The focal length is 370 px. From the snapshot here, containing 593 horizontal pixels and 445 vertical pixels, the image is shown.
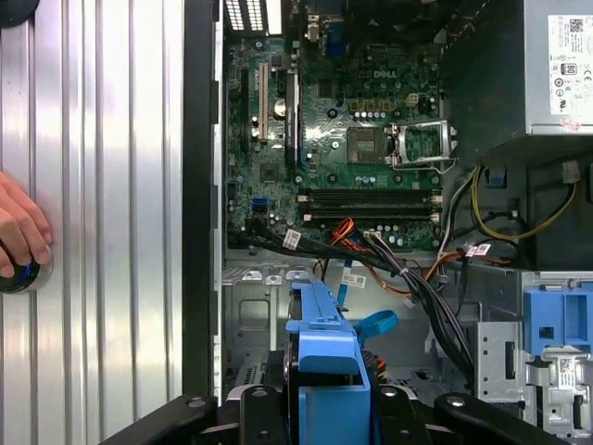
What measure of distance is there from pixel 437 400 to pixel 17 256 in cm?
42.9

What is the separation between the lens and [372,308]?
43.2 cm

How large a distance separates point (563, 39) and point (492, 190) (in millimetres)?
180

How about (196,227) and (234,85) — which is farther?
(234,85)

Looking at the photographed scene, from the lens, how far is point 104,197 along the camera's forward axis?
431 mm

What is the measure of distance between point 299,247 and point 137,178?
0.731 feet

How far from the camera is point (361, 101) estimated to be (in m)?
0.42

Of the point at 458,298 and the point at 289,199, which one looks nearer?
the point at 458,298

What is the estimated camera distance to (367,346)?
1.420ft

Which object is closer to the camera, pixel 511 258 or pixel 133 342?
pixel 511 258

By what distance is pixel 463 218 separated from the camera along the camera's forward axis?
0.43m

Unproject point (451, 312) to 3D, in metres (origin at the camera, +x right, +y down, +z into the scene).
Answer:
(0.144, 0.079, 0.336)

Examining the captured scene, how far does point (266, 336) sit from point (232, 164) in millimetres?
202

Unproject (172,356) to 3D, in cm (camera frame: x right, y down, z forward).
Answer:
(-14.3, 15.2, 43.0)

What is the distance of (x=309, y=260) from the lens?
1.349 feet

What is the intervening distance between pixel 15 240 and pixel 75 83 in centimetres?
19.5

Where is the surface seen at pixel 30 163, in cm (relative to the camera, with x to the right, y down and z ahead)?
(-31.4, -7.5, 43.3)

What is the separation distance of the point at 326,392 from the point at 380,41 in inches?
14.64

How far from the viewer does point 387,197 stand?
0.41m

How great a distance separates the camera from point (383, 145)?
41.7cm

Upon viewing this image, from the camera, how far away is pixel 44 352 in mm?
428

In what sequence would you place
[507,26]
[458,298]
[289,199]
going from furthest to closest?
1. [289,199]
2. [458,298]
3. [507,26]

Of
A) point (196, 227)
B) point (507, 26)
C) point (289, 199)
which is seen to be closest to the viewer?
point (196, 227)
